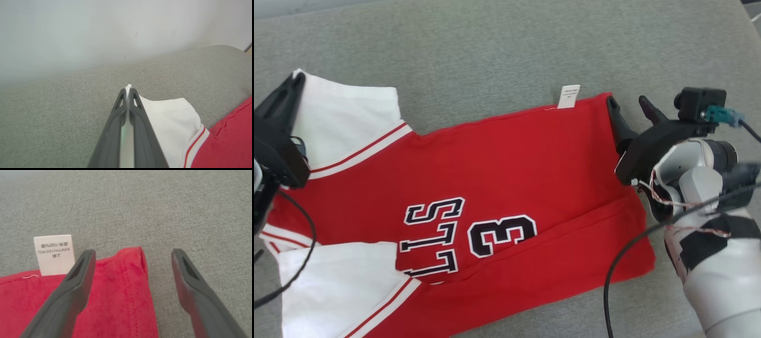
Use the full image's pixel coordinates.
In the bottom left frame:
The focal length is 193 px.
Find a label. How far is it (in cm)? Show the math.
Pixel: (55, 254)
Edges: (36, 256), (73, 253)
Apparent size = √((73 − 36)² + (256 − 253)²) = 37 px
Physical size ≈ 2.4 cm
Distance = focal length × physical size / apparent size = 193 × 2.4 / 37 = 12.5 cm
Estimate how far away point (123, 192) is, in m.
0.195
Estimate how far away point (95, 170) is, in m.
0.225
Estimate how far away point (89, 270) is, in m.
0.092
